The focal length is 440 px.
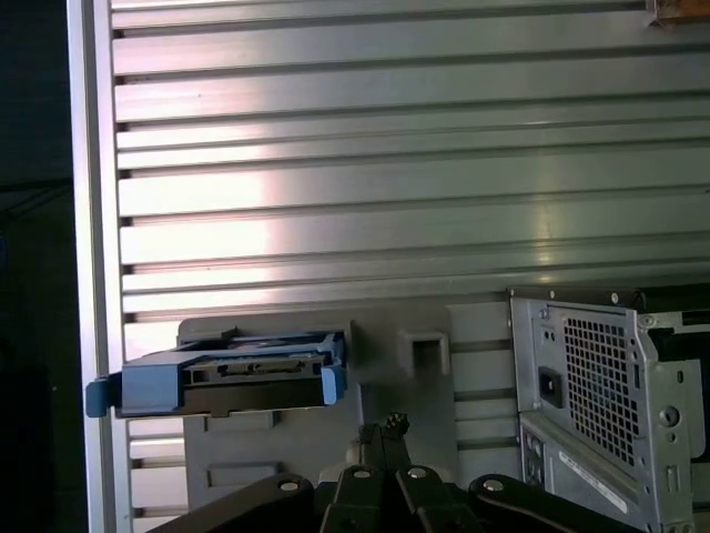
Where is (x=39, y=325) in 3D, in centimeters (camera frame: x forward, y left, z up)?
(114.6, 83.4, -14.4)

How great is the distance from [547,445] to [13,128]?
4.916 ft

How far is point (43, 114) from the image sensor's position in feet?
3.949

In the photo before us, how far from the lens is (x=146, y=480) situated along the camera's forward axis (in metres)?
0.354

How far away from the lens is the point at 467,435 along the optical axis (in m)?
0.356

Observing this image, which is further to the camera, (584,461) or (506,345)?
(506,345)

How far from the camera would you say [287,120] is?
36.2 centimetres

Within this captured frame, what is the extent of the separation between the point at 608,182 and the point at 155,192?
37.6 cm

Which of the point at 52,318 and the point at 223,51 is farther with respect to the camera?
the point at 52,318

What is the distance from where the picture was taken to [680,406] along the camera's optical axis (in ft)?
0.617

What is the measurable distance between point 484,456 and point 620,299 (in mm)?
207

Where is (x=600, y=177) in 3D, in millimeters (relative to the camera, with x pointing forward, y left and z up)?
(362, -204, 78)

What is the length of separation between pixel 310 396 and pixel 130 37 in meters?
0.347

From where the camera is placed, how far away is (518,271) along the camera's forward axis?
36.0cm

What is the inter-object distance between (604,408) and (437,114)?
0.248 metres

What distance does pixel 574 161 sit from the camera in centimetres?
36.2

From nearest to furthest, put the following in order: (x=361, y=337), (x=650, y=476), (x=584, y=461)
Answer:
(x=650, y=476), (x=584, y=461), (x=361, y=337)

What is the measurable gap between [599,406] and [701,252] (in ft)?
0.677

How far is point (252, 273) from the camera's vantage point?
1.179 ft

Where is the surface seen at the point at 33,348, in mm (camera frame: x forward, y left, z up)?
(1143, 847, -202)

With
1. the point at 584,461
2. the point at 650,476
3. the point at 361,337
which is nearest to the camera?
the point at 650,476

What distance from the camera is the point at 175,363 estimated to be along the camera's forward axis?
0.662ft

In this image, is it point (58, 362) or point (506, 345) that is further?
point (58, 362)
